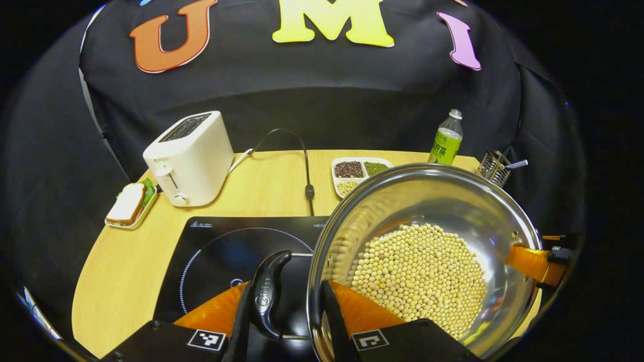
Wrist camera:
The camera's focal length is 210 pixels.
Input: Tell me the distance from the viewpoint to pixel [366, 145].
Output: I'd say 65.3 centimetres.
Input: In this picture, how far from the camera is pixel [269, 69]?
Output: 46.3 centimetres.
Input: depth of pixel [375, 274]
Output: 19.1 centimetres.
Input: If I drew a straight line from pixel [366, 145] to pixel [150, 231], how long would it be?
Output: roughly 66.7 centimetres
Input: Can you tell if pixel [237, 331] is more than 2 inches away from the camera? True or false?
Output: True.
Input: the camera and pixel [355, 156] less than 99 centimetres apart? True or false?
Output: True.
